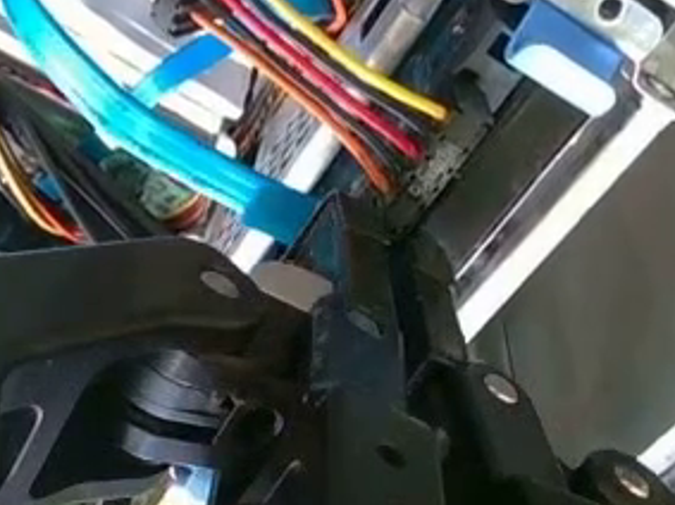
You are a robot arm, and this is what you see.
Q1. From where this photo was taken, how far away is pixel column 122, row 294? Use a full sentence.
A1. Along the camera's viewing axis, pixel column 122, row 294 is 10.5 cm out.

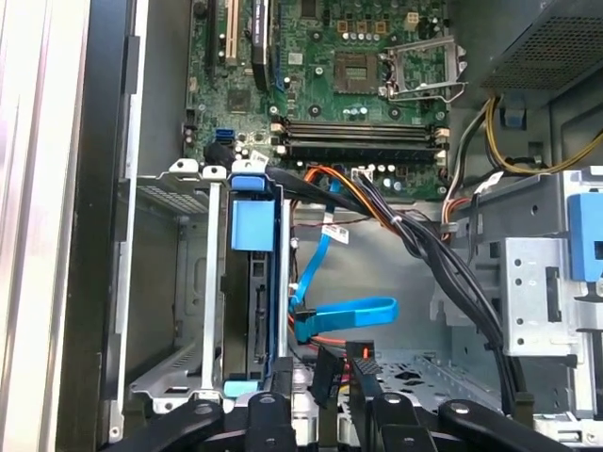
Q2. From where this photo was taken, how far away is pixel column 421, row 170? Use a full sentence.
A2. Along the camera's viewing axis, pixel column 421, row 170 is 35.0 cm out.

